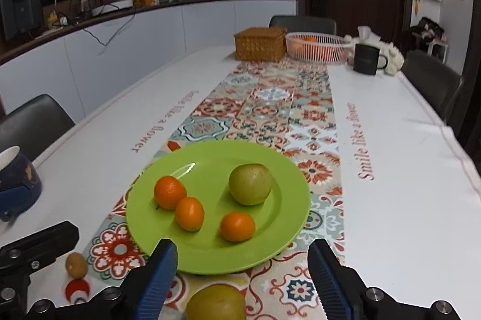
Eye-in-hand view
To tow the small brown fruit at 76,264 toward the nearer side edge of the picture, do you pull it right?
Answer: no
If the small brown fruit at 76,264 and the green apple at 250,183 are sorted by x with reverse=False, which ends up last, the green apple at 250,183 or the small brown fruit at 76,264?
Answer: the green apple
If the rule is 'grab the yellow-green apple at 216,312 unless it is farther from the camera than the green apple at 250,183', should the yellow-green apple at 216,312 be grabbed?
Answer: yes
